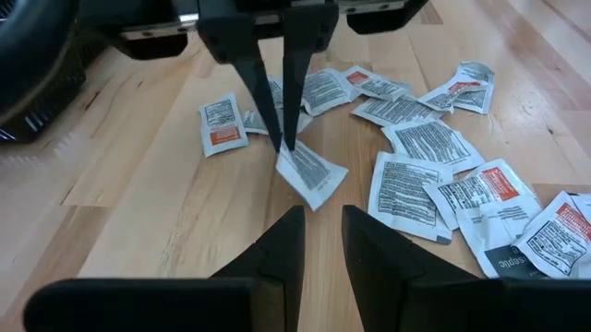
Query: lateral delta fingertips to the white packet at pixel [401, 207]
(A) 5.1 centimetres to the right (B) 5.1 centimetres to the left
Result: A
